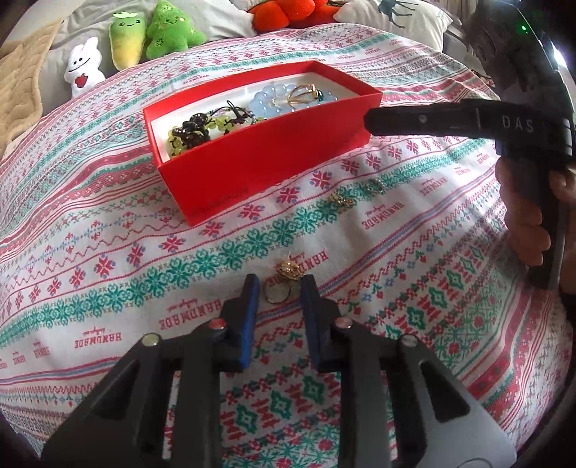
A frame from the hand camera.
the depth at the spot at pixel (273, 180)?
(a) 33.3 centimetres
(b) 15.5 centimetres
(b) 15.5 centimetres
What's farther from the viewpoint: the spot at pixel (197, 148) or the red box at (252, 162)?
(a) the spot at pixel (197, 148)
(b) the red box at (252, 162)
(b) the red box at (252, 162)
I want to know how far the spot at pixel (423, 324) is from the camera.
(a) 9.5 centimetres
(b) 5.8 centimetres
(a) 9.5 centimetres
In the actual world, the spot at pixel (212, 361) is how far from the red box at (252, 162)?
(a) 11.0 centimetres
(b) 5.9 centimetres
(a) 11.0 centimetres
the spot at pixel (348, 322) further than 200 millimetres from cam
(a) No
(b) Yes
(a) No
